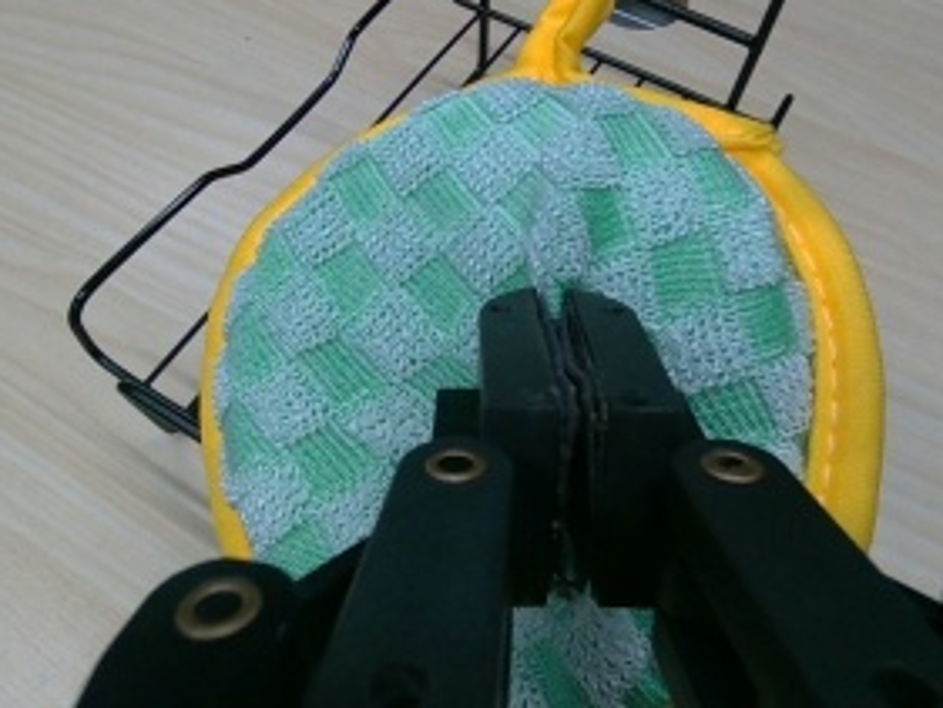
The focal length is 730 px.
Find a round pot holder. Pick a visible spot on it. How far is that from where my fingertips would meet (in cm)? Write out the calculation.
Where the fingertips would meet: pixel (543, 347), depth: about 11.2 cm
Round pot holder: pixel (448, 290), depth: about 12.9 cm
Ahead = object depth - fingertip depth = 12.9 - 11.2 = 1.7 cm
Right of the fingertips: about -1.5 cm
Down from the fingertips: about -0.9 cm
Distance = sqrt(ahead^2 + right^2 + down^2) = sqrt(1.7^2 + (-1.5)^2 + (-0.9)^2) = 2.4 cm
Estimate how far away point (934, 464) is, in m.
0.237
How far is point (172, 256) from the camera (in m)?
0.274
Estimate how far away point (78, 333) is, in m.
0.202
